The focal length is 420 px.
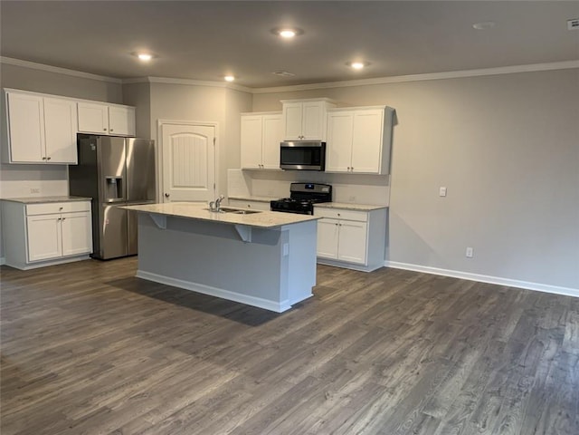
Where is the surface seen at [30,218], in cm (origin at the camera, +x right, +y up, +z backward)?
(-323, -2, -528)

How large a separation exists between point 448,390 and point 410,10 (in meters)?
2.71

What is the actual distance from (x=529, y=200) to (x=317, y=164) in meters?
2.77

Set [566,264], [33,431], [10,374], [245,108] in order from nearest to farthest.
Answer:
[33,431] → [10,374] → [566,264] → [245,108]

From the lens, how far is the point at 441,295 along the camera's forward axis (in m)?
4.74

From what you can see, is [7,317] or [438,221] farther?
[438,221]

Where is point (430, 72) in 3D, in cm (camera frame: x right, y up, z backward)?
(180, 185, -541)

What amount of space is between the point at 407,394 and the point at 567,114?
3.84 metres

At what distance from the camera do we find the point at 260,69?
5.52 m

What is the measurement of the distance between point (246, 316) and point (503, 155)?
3.63 meters

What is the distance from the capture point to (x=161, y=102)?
6.38m

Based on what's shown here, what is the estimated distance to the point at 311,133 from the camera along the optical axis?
20.4ft

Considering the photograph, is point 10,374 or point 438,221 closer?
point 10,374

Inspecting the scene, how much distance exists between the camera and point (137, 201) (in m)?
6.27

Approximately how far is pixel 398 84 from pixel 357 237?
216cm

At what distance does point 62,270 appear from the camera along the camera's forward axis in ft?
17.9

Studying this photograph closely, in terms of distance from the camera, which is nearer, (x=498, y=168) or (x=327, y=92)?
(x=498, y=168)

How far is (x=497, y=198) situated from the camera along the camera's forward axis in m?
5.21

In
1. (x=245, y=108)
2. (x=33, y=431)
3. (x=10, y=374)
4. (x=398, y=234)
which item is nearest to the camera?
(x=33, y=431)

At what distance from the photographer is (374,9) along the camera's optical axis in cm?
319

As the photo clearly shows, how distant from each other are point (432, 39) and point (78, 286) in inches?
177

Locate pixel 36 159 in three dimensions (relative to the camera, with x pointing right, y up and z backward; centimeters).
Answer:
(-329, 76, -552)

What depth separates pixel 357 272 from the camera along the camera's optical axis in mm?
5719
